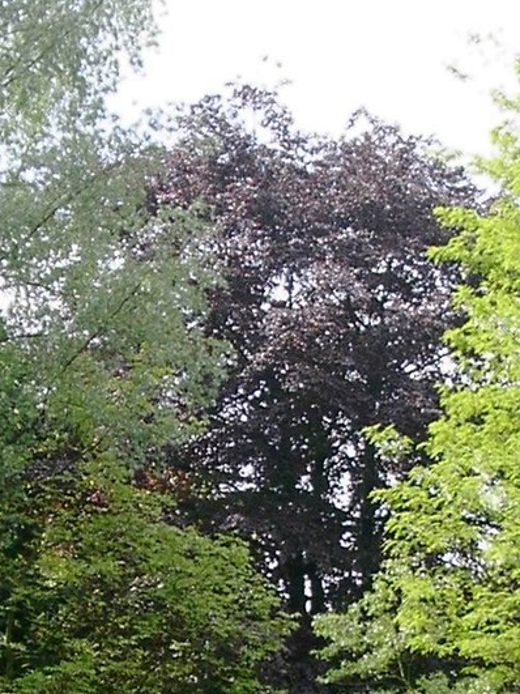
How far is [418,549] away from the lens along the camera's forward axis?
16711mm

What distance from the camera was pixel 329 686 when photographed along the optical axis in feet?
64.3

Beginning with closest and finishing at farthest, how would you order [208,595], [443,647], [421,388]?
[443,647], [208,595], [421,388]

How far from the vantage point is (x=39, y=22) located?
59.5 ft

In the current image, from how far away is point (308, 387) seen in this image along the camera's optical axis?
2018 centimetres

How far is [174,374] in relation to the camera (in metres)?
18.5

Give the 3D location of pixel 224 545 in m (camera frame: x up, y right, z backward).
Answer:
(-2.24, -0.40, -18.47)

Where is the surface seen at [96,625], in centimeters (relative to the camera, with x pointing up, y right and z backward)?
(-310, -182, -1810)

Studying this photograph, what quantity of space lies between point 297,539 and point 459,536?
599cm

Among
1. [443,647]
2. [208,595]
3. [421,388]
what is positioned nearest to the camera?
[443,647]

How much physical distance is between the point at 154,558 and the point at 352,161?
23.1 feet

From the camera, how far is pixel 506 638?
13.9 metres

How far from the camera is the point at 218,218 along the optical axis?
21.6 meters

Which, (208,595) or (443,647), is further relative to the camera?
(208,595)

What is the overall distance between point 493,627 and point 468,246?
488 cm

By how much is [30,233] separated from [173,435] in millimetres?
2695

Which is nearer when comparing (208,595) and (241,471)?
(208,595)

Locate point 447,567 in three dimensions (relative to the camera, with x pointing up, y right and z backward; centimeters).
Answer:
(-200, 170, -1491)

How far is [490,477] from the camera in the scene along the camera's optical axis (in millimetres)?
14378

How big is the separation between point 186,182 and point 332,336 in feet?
10.8

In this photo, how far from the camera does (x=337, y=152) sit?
74.2ft

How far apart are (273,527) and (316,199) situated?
4446mm

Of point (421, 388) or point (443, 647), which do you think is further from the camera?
point (421, 388)
